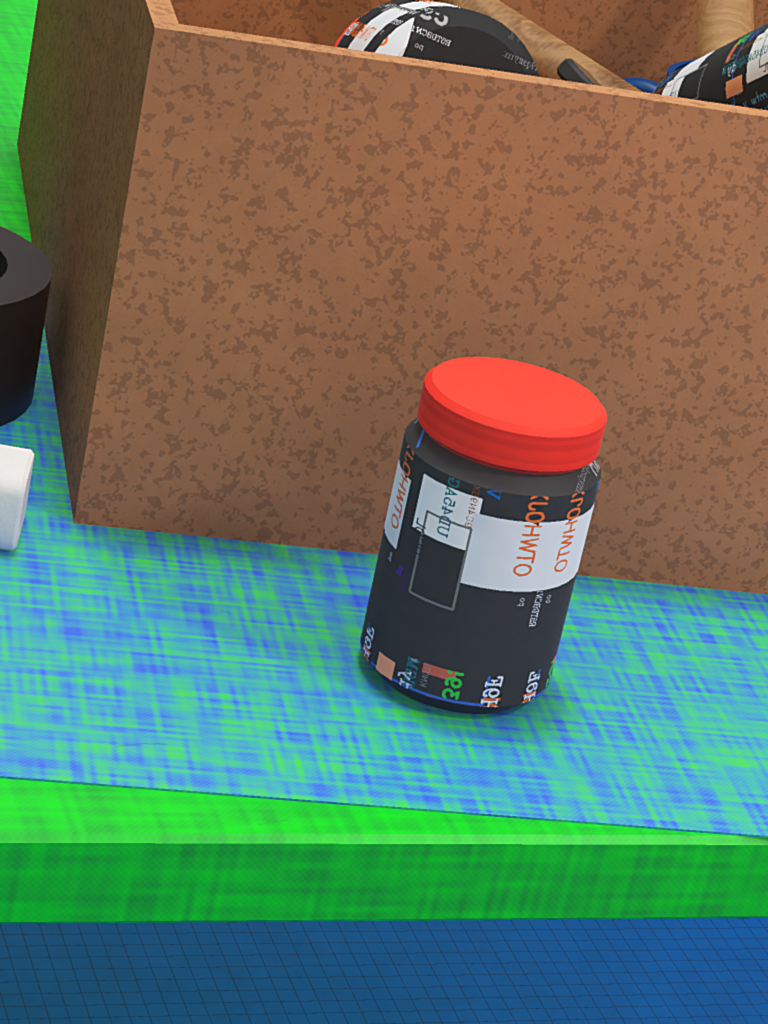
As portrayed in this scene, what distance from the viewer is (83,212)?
37.96 inches

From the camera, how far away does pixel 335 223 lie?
2.848 feet

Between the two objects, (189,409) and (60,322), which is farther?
(60,322)

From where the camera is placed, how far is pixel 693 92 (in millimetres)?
1016

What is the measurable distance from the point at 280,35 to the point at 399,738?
523 mm

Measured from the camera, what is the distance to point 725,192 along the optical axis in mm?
886

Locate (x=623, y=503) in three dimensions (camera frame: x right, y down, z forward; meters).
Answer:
(0.082, -0.003, 0.930)

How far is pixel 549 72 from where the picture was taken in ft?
3.708

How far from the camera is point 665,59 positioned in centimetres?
127.9

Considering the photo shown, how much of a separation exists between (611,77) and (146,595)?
0.372m

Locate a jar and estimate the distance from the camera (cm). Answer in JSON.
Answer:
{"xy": [484, 535], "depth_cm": 80.0}

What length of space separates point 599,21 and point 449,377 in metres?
0.497

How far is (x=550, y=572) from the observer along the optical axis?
812 millimetres

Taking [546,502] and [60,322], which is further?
[60,322]

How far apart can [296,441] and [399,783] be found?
15.8 centimetres

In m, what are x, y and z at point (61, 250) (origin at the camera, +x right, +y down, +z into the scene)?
(-0.121, -0.099, 1.021)

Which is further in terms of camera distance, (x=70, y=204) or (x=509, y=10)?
(x=509, y=10)

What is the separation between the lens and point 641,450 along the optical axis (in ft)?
3.027
